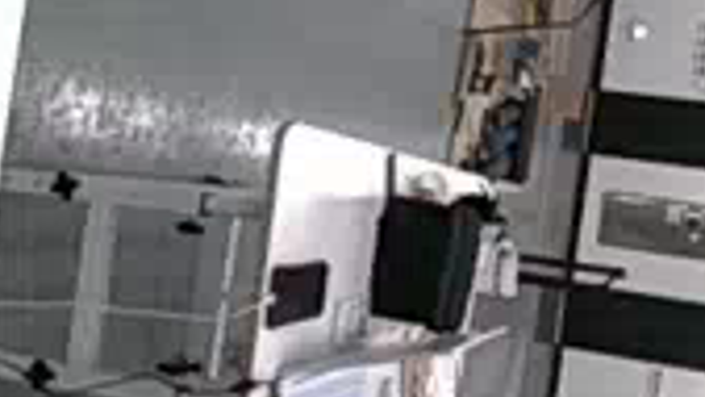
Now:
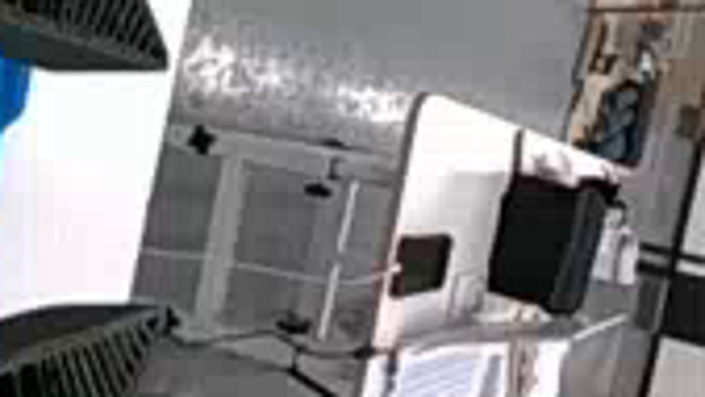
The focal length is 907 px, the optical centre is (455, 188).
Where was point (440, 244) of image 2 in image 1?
[317, 272]
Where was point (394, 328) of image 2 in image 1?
[273, 358]
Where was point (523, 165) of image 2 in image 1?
[397, 186]
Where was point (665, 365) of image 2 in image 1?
[569, 375]
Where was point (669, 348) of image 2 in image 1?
[572, 358]
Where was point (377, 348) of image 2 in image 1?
[256, 381]
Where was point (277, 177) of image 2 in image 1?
[154, 218]
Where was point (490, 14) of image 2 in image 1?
[364, 41]
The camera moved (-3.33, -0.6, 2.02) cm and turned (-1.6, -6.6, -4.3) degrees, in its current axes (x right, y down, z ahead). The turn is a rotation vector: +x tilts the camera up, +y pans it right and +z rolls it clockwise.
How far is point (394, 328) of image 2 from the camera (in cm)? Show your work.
In image 1: (273, 358)
Lens distortion: small
With the camera's turn undone = (273, 358) rotated by (1.6, 6.6, 4.3) degrees = (369, 319)
Shift in x = 369 - 394 = -25 px
Pixels from centre = 369 - 455 = -86 px
Depth = (focal length * move right - pixels from centre * move ahead) / shift = (907 * (-3.33) - (-86) * 2.02) / (-25) = (-3020.31 - (-173.72)) / (-25) = -2846.59 / (-25) = 113.9 cm
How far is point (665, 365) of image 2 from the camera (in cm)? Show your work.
In image 1: (569, 375)
Lens distortion: small
With the camera's turn undone = (569, 375) rotated by (1.6, 6.6, 4.3) degrees = (662, 364)
Shift in x = 662 - 665 = -3 px, too small to triangulate
Depth ~ 997.2 cm
